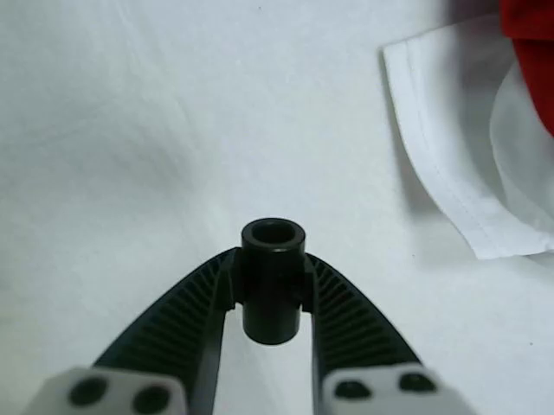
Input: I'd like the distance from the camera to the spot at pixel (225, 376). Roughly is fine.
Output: Around 24cm
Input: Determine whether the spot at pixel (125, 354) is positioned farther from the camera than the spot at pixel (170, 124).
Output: No
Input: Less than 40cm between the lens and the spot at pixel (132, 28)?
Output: Yes
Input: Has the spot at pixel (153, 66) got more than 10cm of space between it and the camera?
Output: Yes
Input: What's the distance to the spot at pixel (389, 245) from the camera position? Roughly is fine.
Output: Around 21cm
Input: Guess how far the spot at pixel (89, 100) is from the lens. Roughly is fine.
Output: Around 19cm
